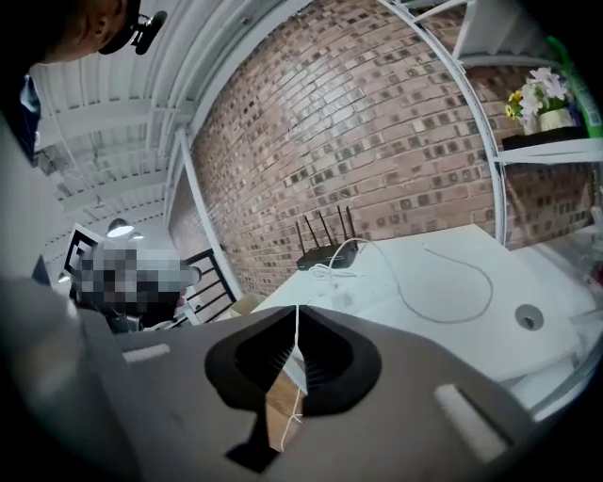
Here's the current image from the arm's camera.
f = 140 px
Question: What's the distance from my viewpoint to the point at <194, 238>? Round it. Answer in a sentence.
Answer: The z-distance from the camera to the point at <194, 238> is 2.36 meters.

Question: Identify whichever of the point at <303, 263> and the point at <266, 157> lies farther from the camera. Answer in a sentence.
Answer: In this photo, of the point at <303, 263> and the point at <266, 157>, the more distant one is the point at <266, 157>.

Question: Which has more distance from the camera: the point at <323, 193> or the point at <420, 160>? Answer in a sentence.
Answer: Out of the point at <420, 160> and the point at <323, 193>, the one further from the camera is the point at <323, 193>.

